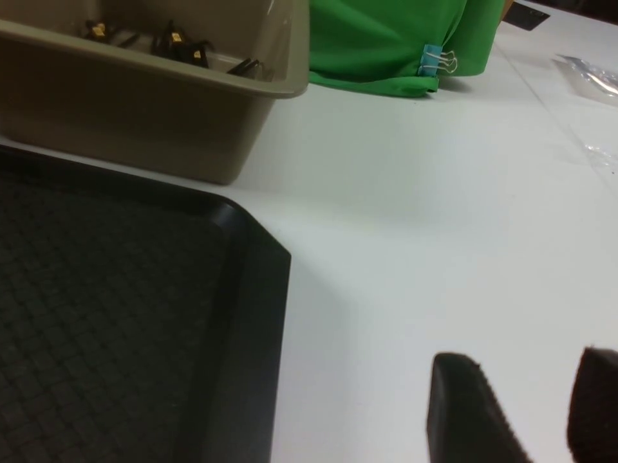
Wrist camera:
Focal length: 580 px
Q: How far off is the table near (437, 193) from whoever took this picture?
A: About 495 mm
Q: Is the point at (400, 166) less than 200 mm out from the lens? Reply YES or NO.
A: NO
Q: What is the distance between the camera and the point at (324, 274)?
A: About 377 mm
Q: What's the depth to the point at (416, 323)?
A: About 360 mm
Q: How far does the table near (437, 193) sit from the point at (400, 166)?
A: About 44 mm
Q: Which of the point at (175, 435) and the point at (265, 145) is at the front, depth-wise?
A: The point at (175, 435)
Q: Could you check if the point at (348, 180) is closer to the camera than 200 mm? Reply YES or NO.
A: NO
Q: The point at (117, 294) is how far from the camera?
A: About 313 mm
